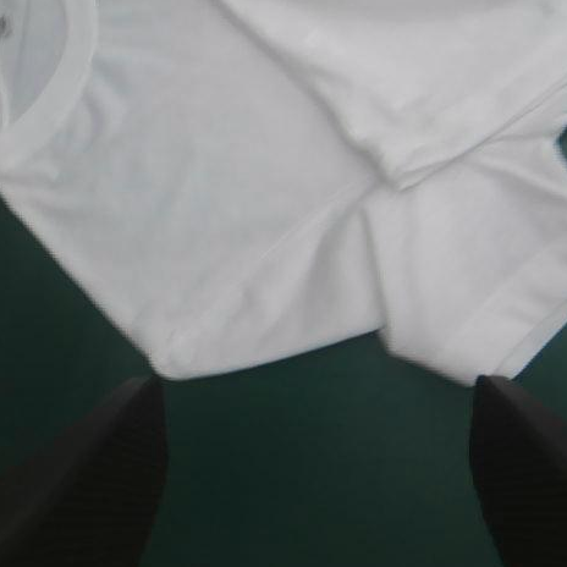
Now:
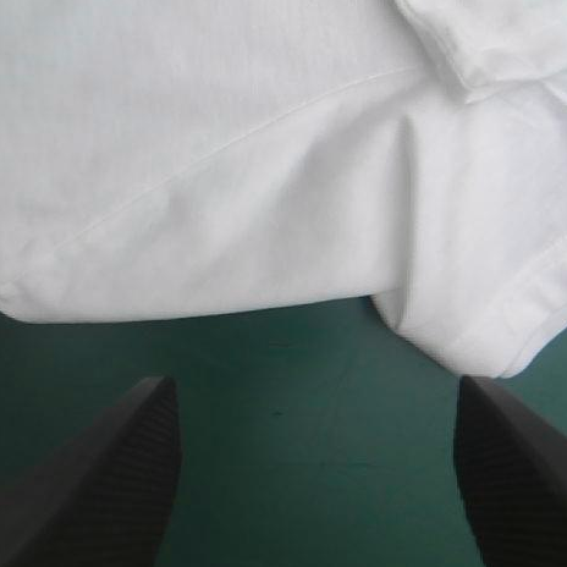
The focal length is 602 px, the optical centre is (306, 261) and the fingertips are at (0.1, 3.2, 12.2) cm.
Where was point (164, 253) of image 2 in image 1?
[244, 326]
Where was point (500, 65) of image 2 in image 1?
[417, 158]
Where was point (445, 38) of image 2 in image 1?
[375, 152]
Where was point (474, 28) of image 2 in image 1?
[398, 138]
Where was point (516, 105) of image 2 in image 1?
[450, 178]
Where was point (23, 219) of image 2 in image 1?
[167, 319]
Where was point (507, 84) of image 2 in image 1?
[429, 169]
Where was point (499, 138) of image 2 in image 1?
[440, 204]
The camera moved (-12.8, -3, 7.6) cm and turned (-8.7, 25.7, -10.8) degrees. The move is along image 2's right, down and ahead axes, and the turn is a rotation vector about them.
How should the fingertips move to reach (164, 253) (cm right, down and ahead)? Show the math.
In image 1: (244, 326)
Lens distortion: small
Corrected for the turn = (244, 326) rotated by (8.7, -25.7, 10.8) degrees = (-66, 193)
Parallax in x = -66 − 164 = -230 px
Pixels from centre = -66 − 306 = -372 px
Depth = (focal length × move right − pixels from centre × move ahead) ÷ parallax = (602 × (-12.8) − (-372) × 7.6) ÷ (-230) = (-7705.6 − (-2827.2)) ÷ (-230) = -4878.4 ÷ (-230) = 21.2 cm
Right of the camera = (x − centre x) × depth ÷ focal length = (164 − 306) × 21.2 ÷ 602 = -5.0 cm
Down from the camera = (y − centre y) × depth ÷ focal length = (253 − 261) × 21.2 ÷ 602 = -0.3 cm
From the fingertips = (right, down, depth) − fingertips = (-5.0, -0.3, 21.2) − (0.1, 3.2, 12.2) = (-5.1, -3.5, 9.0) cm
If I closed now, would that point be between the fingertips? no
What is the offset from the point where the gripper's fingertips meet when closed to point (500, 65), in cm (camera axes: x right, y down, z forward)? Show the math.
In image 1: (417, 158)
Lens distortion: small
Corrected for the turn = (417, 158) rotated by (8.7, -25.7, 10.8) degrees = (170, 55)
Parallax in x = 170 − 500 = -330 px
Pixels from centre = 170 − 306 = -136 px
Depth = (focal length × move right − pixels from centre × move ahead) ÷ parallax = (602 × (-12.8) − (-136) × 7.6) ÷ (-330) = (-7705.6 − (-1033.6)) ÷ (-330) = -6672 ÷ (-330) = 20.2 cm
Right of the camera = (x − centre x) × depth ÷ focal length = (500 − 306) × 20.2 ÷ 602 = 6.5 cm
Down from the camera = (y − centre y) × depth ÷ focal length = (65 − 261) × 20.2 ÷ 602 = -6.6 cm
From the fingertips = (right, down, depth) − fingertips = (6.5, -6.6, 20.2) − (0.1, 3.2, 12.2) = (6.4, -9.8, 8.0) cm
If I closed now, would that point be between the fingertips? no
